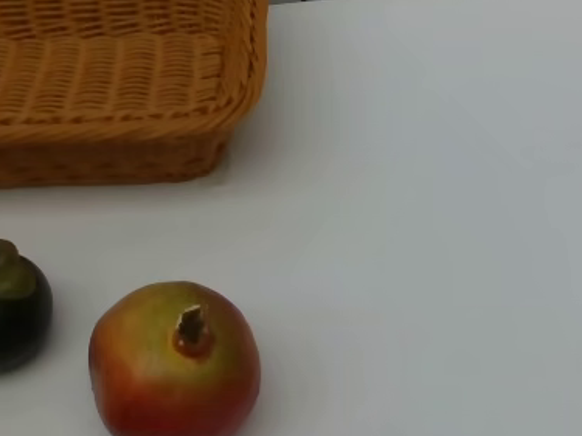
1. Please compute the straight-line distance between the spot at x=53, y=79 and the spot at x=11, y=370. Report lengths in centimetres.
Best guess: 24.5 centimetres.
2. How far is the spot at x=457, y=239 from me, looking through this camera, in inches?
Maybe 19.6 inches.
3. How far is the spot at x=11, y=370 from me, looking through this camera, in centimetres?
Roughly 46.3 centimetres.
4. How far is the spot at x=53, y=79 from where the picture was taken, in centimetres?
64.1 centimetres, roughly.
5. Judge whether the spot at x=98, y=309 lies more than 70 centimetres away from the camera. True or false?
false
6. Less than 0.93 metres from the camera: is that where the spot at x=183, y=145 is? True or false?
true
